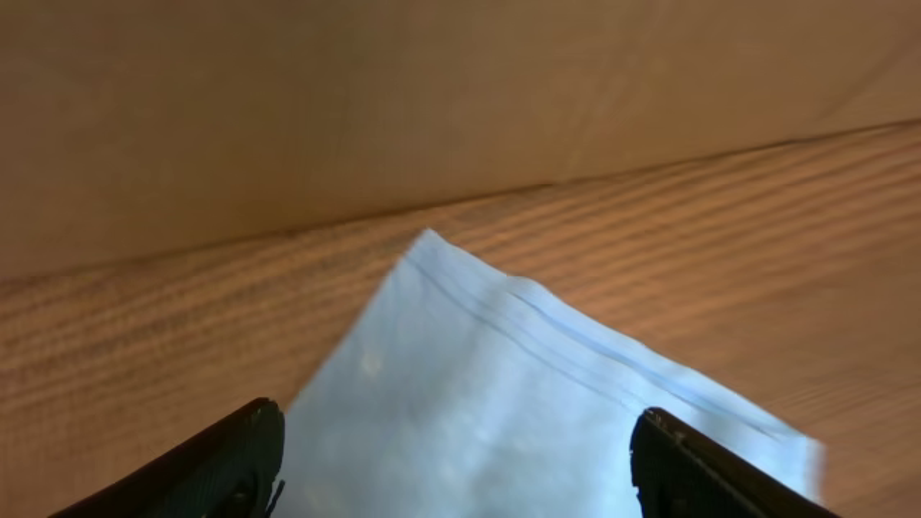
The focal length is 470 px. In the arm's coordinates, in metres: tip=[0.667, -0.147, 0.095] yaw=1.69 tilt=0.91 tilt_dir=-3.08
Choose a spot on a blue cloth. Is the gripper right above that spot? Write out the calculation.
Blue cloth: pixel (465, 412)
Spot straight below the gripper: (438, 455)
Gap right in the image ≈ 0.010 m
Gap up in the image ≈ 0.015 m
Image right, in the arm's axes = (cos(yaw), sin(yaw)) = (cos(1.69), sin(1.69)) = (-0.119, 0.993)
Image up, in the arm's axes = (-sin(yaw), cos(yaw)) = (-0.993, -0.119)
Move = gap right × image right + gap up × image up = 0.010 × (-0.119, 0.993) + 0.015 × (-0.993, -0.119) = (-0.016, 0.008) m
Target = tip + move = (0.667, -0.147) + (-0.016, 0.008) = (0.651, -0.139) m
Length of the move = √((-0.016)² + 0.008²) = 0.018 m
Lined up (within 0.02 m)? 0.018 < 0.02, so yes
